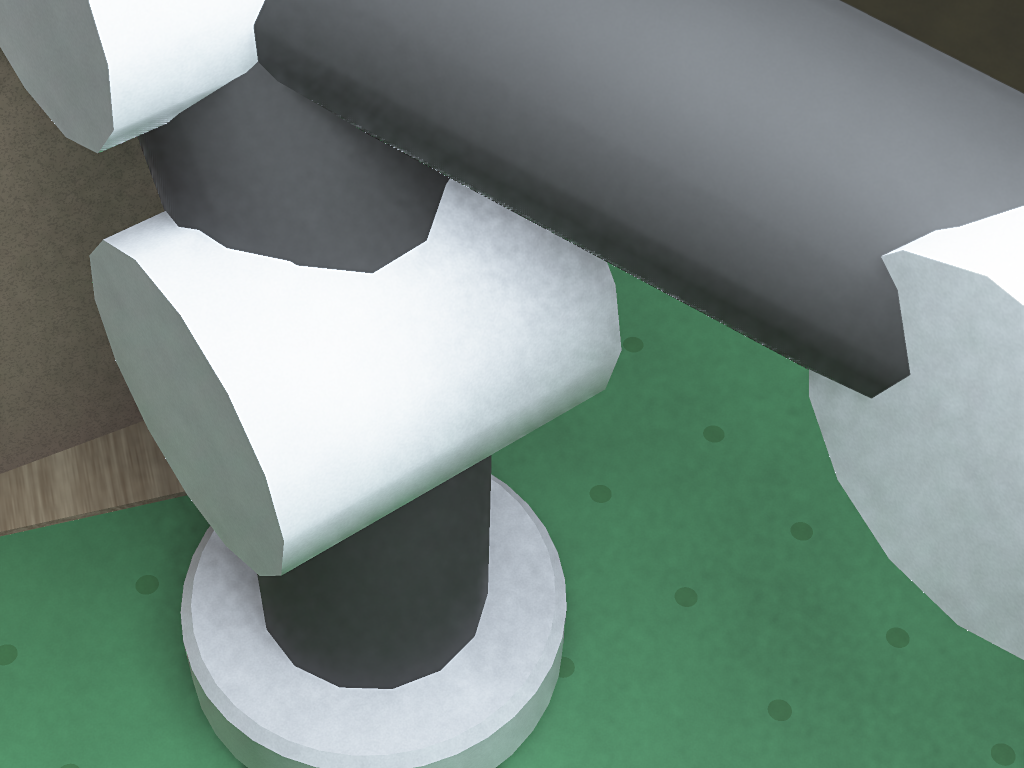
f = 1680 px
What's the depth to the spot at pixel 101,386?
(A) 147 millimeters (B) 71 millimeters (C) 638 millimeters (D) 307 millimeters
C
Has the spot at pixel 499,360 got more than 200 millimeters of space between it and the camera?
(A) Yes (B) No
A
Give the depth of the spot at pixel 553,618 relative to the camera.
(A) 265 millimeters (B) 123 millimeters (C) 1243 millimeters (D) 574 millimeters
D
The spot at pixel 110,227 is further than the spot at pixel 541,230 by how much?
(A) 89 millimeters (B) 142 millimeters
B
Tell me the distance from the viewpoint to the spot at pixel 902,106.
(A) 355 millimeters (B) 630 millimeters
A
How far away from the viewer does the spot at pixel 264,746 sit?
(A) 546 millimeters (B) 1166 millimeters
A
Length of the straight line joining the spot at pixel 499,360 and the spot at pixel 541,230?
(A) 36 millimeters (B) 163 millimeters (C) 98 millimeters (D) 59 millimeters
A
